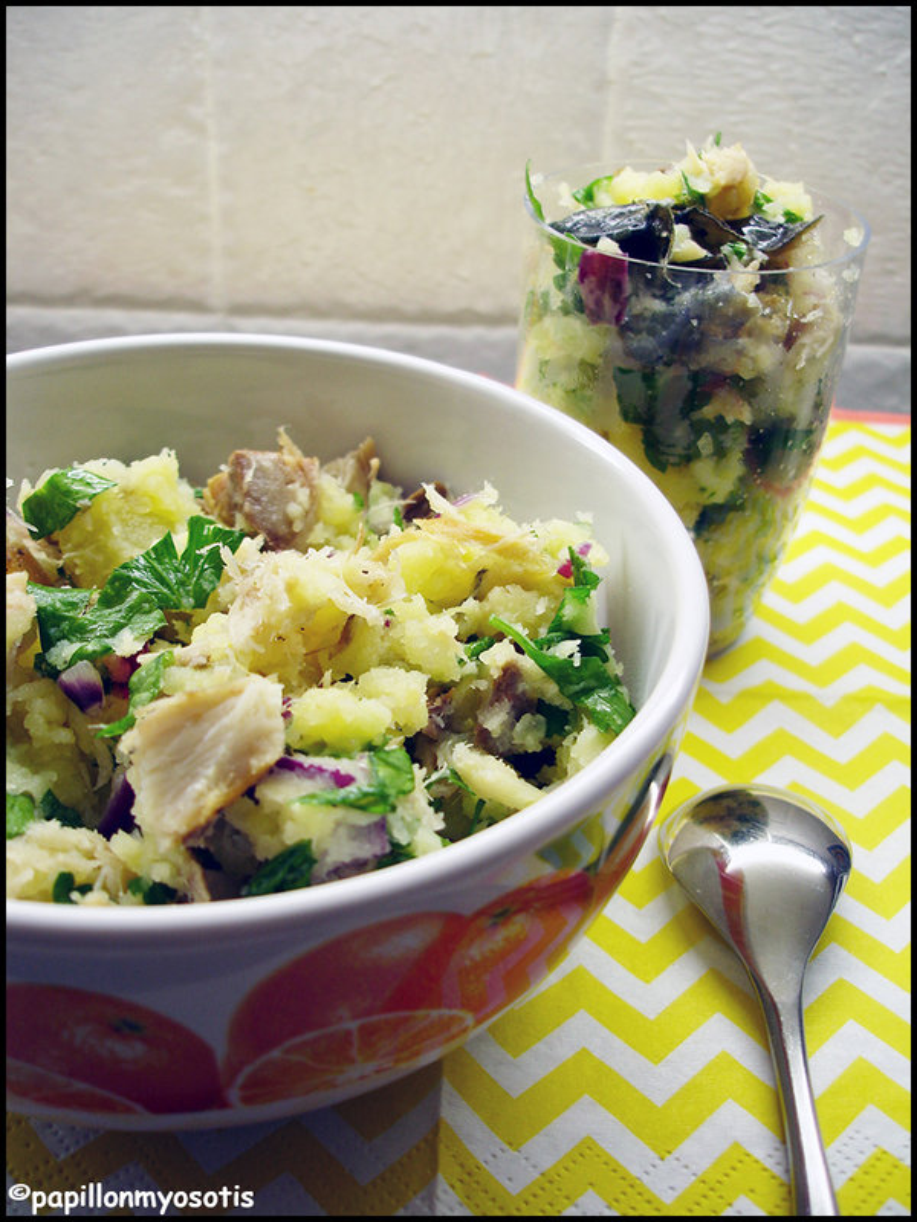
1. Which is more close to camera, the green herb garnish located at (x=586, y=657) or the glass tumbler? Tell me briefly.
The green herb garnish is nearer the lens.
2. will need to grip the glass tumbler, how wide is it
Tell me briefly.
Approximately 6.6cm.
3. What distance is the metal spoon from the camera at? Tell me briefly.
About 29.6cm from the camera.
